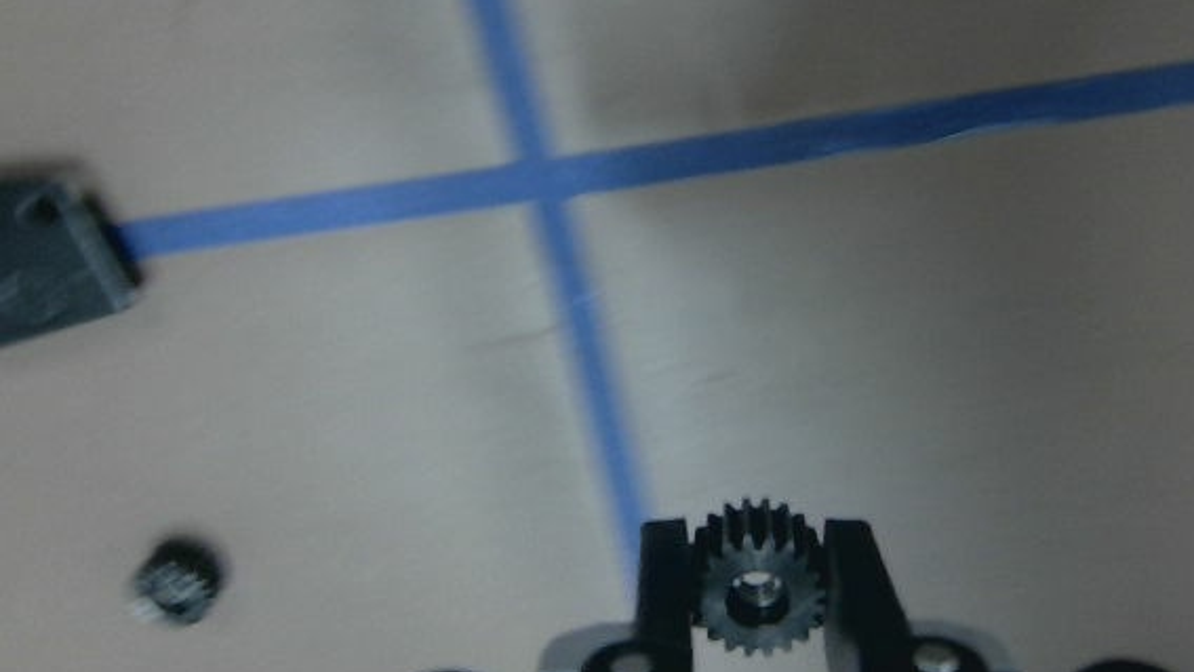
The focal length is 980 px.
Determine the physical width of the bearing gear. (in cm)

1.8cm

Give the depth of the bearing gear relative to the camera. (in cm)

14.3cm

